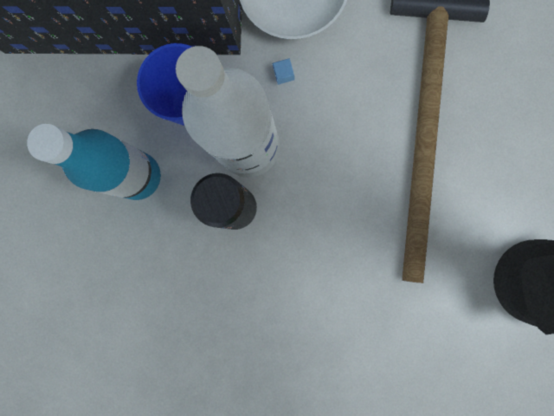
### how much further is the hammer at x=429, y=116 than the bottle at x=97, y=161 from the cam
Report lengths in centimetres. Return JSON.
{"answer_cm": 12.7}

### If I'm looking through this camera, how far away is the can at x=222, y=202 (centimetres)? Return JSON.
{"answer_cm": 51.9}

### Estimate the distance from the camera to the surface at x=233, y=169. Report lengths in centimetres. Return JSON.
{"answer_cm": 58.7}

